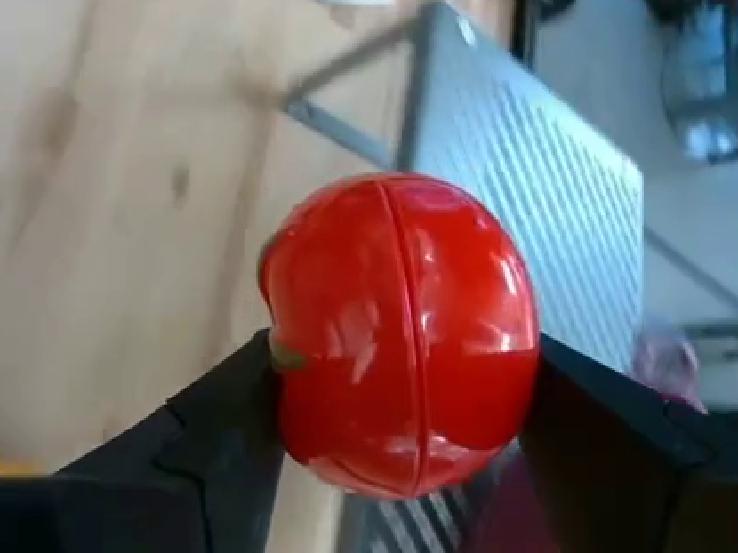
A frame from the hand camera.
1. Not the length, the width: how wide is the red ball at (397, 288)?
About 4.1 centimeters.
2. From this vantage point, how far off is the red ball at (397, 288)?
The camera is 8.1 centimeters from the red ball at (397, 288).
